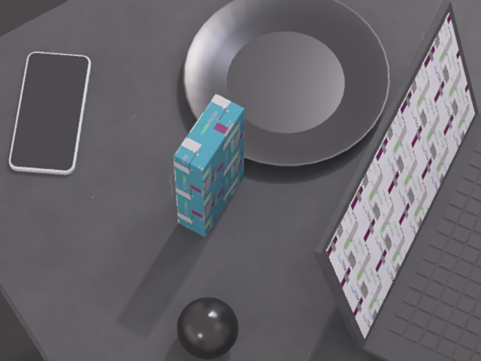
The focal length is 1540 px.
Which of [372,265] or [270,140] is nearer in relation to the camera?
[372,265]

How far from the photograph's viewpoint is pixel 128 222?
5.748 ft

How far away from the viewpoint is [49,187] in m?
1.771

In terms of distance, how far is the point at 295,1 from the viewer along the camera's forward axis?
1869mm

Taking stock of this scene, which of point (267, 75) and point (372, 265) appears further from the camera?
point (267, 75)

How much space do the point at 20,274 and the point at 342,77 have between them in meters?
0.447

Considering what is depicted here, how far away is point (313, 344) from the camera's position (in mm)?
1686

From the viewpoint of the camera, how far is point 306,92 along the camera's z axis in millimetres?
1826

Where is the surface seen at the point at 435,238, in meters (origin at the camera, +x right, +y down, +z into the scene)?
(0.219, 0.065, 1.730)

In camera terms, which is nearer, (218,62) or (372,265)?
(372,265)

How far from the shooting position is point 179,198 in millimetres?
1689

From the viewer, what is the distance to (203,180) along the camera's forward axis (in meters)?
1.617

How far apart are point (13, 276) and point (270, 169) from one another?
0.319 m

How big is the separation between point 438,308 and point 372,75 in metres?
0.302

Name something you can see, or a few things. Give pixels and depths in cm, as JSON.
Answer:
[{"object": "plate", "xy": [290, 76], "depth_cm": 183.6}, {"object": "box", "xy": [210, 165], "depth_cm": 161.3}]

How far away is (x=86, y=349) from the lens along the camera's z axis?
66.22 inches

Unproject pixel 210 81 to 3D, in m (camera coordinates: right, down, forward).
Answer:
(-0.036, -0.117, 1.824)

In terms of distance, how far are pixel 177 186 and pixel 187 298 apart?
13.3 centimetres
